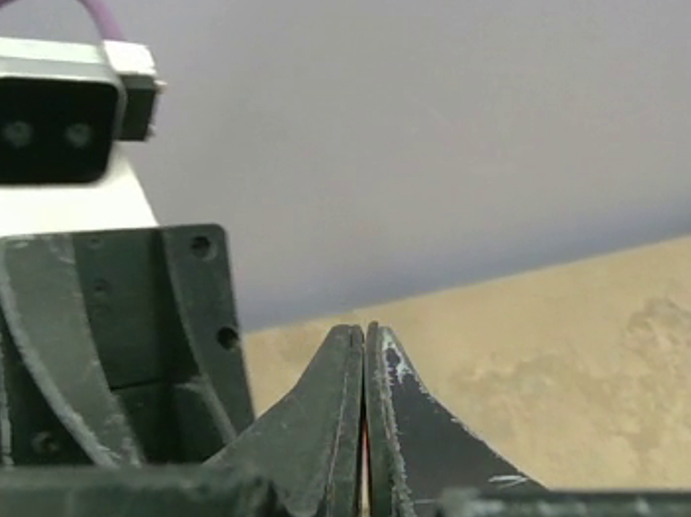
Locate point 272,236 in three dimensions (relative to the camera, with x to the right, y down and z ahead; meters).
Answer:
(-0.070, -0.021, 0.750)

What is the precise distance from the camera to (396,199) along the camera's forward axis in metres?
0.749

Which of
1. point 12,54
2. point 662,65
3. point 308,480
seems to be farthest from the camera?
point 662,65

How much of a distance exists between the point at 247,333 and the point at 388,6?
390mm

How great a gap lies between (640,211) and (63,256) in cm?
73.0

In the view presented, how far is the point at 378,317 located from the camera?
31.17 inches

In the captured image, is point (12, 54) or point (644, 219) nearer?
point (12, 54)

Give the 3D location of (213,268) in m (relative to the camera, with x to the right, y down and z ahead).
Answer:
(-0.043, 0.003, 0.254)

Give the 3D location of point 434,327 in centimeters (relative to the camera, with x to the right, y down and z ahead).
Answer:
(8.9, 6.9, 77.7)

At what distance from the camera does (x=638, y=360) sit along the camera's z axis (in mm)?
729

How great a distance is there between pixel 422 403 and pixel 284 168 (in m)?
0.604

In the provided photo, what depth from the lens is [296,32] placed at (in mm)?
602

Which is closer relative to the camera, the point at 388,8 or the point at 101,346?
the point at 101,346

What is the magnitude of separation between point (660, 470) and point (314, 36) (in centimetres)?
46.4

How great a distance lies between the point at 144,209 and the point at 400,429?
0.624ft

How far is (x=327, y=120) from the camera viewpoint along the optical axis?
0.668 metres

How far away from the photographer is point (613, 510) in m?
0.032

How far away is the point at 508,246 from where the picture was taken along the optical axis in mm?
830

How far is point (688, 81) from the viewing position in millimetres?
719

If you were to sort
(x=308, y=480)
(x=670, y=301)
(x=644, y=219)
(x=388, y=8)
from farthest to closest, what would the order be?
(x=644, y=219) → (x=670, y=301) → (x=388, y=8) → (x=308, y=480)

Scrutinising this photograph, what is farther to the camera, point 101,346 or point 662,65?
point 662,65

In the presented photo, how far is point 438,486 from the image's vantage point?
0.074 m

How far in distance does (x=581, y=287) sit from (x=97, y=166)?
2.071 feet
